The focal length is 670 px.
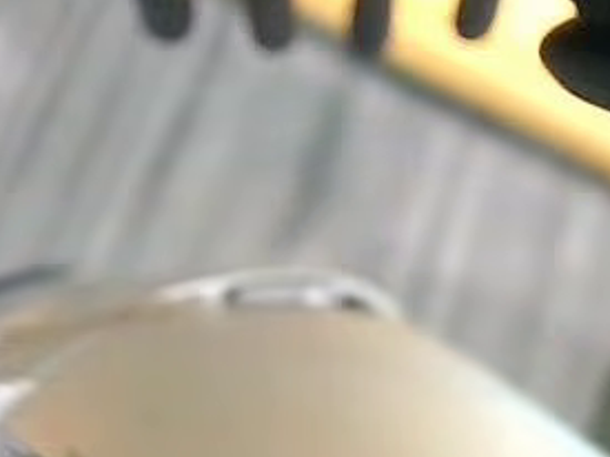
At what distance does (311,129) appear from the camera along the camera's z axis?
21.16 inches

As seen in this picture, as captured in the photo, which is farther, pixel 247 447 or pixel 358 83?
pixel 358 83

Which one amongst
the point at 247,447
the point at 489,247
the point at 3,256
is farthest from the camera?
the point at 489,247

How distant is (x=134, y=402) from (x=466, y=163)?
0.500 m

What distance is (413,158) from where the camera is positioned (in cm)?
56.4

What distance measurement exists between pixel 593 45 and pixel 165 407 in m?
0.086

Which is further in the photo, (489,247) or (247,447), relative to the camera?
(489,247)

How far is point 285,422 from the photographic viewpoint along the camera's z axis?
110 millimetres

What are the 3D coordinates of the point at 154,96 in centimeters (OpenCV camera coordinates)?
(-11.4, -10.1, 50.0)

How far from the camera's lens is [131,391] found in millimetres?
120

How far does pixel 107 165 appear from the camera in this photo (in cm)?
49.0

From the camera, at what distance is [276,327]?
13.1 centimetres

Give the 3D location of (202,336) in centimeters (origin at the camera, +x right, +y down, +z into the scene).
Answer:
(-2.0, 2.1, 13.1)

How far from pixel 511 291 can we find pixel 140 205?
1.057 ft

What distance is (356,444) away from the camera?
0.351ft

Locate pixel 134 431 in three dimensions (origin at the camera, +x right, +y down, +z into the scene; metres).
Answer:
(-0.028, 0.033, 0.111)

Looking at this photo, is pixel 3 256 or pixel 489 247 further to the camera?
pixel 489 247

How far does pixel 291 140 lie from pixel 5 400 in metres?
0.428

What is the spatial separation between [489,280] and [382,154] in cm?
14.4

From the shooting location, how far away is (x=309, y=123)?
1.761ft

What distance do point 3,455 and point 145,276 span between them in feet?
1.296

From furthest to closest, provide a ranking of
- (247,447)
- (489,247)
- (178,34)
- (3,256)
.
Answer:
1. (489,247)
2. (3,256)
3. (178,34)
4. (247,447)

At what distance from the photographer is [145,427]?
0.112m
